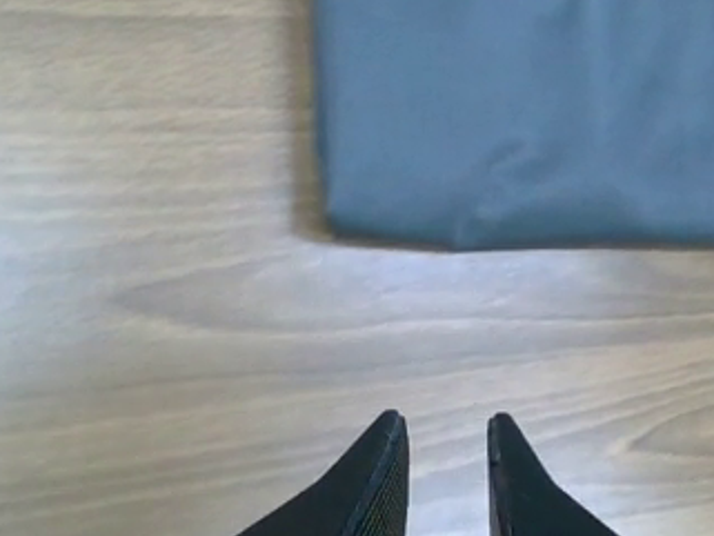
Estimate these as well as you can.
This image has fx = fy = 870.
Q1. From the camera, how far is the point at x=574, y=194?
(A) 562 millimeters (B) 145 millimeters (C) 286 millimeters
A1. (C)

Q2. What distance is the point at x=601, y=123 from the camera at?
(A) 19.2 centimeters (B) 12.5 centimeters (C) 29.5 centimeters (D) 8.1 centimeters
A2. (C)

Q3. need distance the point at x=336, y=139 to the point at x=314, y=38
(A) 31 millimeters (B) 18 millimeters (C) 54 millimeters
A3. (A)

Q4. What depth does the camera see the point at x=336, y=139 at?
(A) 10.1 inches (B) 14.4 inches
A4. (A)

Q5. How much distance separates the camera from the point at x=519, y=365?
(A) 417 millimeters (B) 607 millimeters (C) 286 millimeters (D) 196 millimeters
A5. (C)

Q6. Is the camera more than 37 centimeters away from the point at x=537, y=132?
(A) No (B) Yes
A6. (A)

